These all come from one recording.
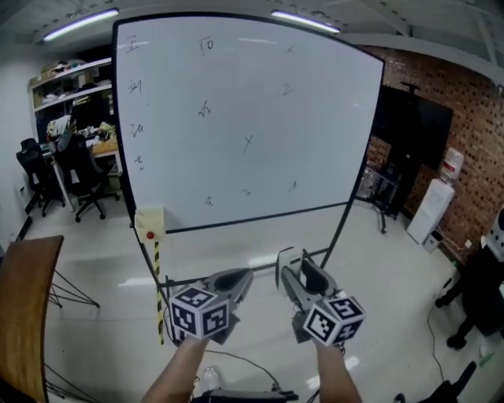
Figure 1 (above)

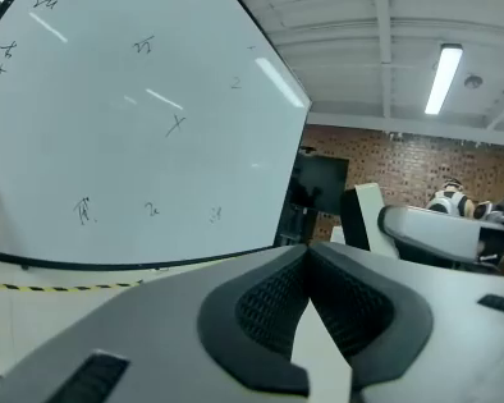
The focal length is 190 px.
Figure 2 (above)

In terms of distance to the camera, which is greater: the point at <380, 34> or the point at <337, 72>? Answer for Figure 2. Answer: point at <337, 72>
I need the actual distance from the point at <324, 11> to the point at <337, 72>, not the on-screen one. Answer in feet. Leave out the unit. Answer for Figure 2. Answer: 3.1
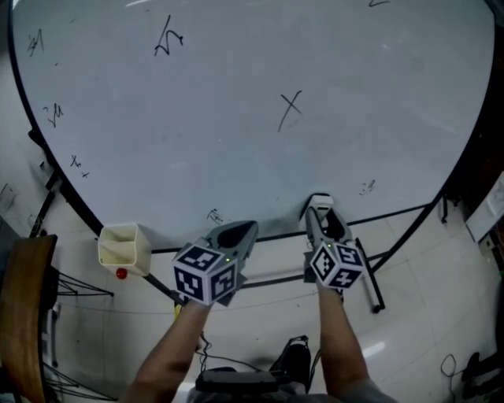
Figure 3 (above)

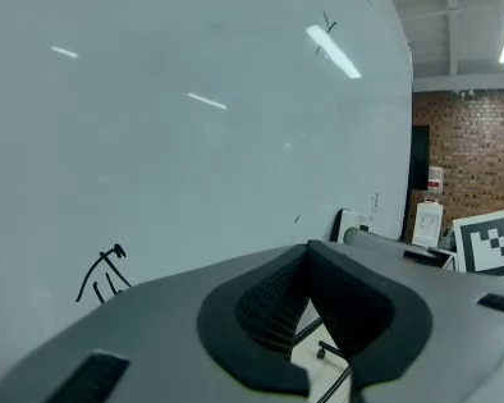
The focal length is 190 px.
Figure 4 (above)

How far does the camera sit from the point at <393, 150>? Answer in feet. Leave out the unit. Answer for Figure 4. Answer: 1.3
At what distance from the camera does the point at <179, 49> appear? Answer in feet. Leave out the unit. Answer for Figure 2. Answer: 1.4
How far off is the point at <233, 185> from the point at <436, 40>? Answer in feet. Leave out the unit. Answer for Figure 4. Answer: 9.2
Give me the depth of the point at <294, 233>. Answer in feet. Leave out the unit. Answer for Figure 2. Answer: 9.0
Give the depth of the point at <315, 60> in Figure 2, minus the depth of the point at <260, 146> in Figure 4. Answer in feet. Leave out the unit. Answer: 5.8
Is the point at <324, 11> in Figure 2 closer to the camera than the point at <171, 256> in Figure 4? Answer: No
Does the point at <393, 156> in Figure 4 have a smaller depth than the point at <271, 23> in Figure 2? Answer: Yes
